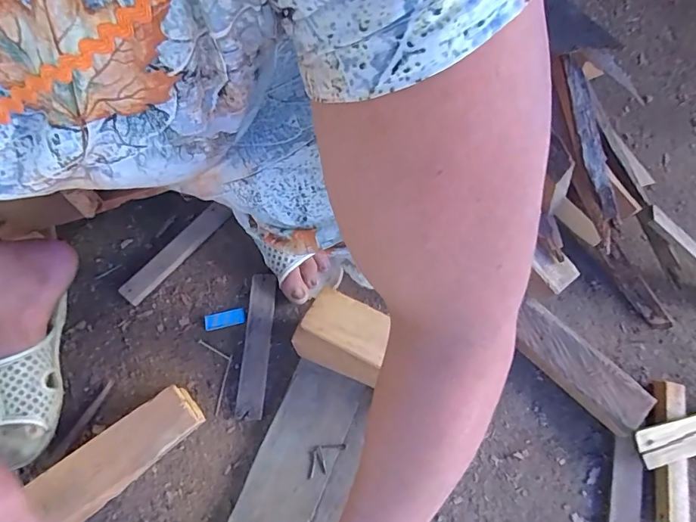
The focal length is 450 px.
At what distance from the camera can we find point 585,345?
503 millimetres

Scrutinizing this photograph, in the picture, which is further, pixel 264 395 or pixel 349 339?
pixel 264 395

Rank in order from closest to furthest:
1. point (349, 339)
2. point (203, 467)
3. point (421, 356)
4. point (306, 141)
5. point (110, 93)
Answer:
point (110, 93) → point (421, 356) → point (306, 141) → point (349, 339) → point (203, 467)

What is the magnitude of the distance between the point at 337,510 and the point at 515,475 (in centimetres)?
19.6

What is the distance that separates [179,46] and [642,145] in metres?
0.725

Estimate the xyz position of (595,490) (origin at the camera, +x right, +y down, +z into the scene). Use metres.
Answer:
(0.267, 0.248, 0.483)

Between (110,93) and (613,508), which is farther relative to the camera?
(613,508)

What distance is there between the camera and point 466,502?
47.8 cm

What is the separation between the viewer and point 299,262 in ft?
1.767

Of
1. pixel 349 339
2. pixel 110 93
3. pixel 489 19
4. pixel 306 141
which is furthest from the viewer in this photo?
pixel 349 339

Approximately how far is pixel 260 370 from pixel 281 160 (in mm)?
324

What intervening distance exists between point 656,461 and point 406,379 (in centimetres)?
40.3

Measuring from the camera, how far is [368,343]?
1.412 feet

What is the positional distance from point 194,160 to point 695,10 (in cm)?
102.8

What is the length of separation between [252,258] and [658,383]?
51.6 centimetres

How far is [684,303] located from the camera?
56.9 cm

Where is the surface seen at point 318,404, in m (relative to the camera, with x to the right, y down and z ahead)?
(-0.033, 0.160, 0.500)

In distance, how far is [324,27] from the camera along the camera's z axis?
0.139 m

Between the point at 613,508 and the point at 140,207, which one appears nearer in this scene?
the point at 613,508

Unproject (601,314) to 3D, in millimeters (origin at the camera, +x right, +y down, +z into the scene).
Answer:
(318, 67, 562)

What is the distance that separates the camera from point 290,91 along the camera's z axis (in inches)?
10.01

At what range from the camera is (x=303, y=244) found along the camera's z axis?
27.9cm

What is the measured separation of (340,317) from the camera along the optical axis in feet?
1.452
